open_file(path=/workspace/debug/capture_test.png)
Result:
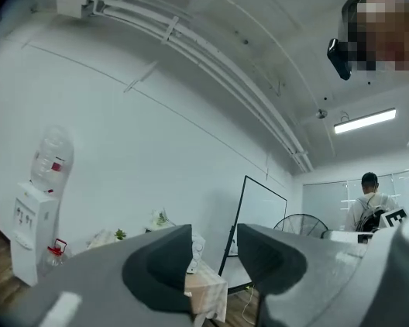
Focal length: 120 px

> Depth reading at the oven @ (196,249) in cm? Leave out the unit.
65.1
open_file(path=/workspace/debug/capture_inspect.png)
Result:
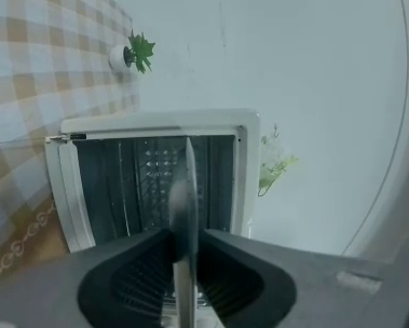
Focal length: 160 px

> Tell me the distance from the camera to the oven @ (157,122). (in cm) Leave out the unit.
16.7
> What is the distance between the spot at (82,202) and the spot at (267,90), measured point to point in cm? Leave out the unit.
60.1
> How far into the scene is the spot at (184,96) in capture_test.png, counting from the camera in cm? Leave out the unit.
140.7
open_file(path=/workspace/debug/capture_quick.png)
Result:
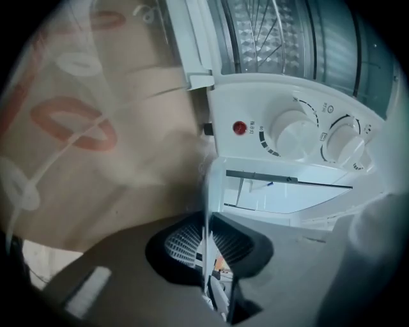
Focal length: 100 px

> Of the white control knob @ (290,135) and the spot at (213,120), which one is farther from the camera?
spot at (213,120)
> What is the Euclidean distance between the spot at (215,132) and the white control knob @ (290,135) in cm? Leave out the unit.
6.2
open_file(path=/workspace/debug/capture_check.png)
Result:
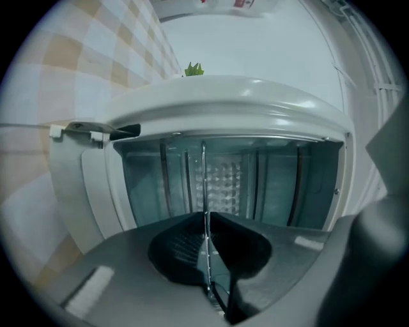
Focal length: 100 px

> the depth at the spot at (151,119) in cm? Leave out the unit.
4.3
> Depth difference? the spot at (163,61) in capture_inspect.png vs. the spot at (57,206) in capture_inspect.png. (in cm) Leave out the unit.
30.5
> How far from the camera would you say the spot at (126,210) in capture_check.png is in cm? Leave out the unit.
5.5
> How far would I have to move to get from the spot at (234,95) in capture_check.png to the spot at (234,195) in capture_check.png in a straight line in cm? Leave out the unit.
29.8
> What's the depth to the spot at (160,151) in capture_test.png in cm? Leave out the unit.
113.6
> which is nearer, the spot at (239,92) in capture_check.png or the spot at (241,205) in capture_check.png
spot at (239,92) in capture_check.png
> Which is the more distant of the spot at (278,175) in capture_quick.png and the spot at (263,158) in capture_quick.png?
spot at (278,175) in capture_quick.png
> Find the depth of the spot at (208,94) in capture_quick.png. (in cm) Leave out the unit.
6.6
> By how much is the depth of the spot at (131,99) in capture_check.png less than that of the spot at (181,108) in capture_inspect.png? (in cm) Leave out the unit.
49.0
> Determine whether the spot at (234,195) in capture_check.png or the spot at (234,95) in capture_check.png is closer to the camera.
spot at (234,95) in capture_check.png
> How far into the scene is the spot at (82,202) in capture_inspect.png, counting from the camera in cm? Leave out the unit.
19.4
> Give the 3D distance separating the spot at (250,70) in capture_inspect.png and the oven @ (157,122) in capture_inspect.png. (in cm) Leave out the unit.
47.0
